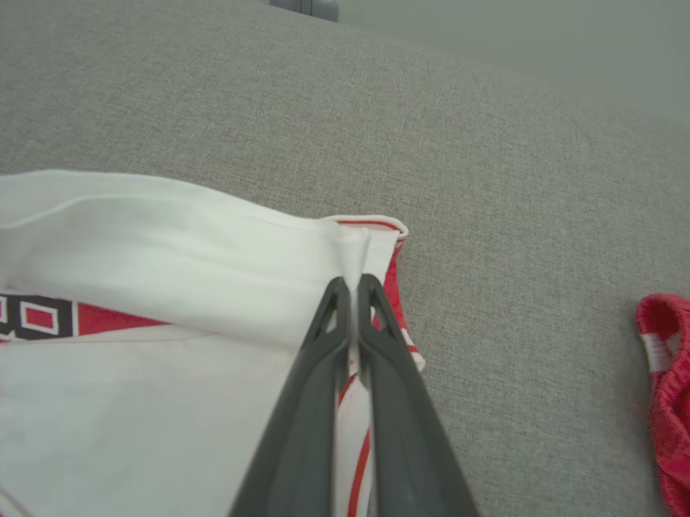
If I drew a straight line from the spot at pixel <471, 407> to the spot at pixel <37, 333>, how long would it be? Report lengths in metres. 0.192 m.
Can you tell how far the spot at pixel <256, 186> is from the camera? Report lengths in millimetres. 193 mm.
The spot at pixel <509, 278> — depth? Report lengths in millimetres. 193 mm.
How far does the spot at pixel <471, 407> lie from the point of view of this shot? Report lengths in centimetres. 16.2 cm.
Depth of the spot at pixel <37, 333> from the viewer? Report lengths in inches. 5.7 in.
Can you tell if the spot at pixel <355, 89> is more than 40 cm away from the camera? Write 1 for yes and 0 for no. 0
